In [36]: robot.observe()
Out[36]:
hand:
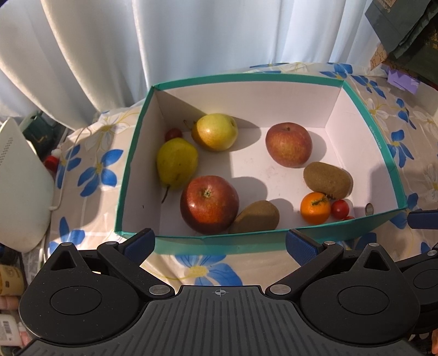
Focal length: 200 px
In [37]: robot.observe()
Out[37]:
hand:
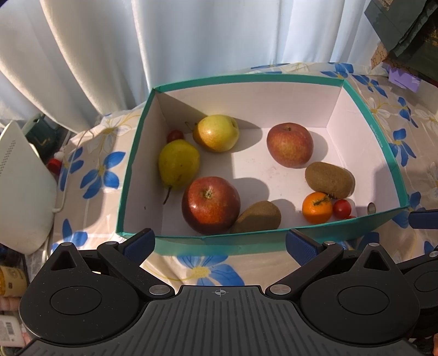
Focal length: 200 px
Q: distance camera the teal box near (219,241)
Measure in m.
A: 0.169
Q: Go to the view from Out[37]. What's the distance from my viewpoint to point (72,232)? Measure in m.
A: 0.276
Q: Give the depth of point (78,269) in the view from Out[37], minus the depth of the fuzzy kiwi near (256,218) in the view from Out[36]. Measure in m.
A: -0.166
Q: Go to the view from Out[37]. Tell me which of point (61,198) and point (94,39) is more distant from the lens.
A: point (61,198)
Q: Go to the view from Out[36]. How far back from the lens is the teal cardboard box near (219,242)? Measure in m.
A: 0.175
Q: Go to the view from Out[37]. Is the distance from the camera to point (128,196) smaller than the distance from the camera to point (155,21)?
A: yes
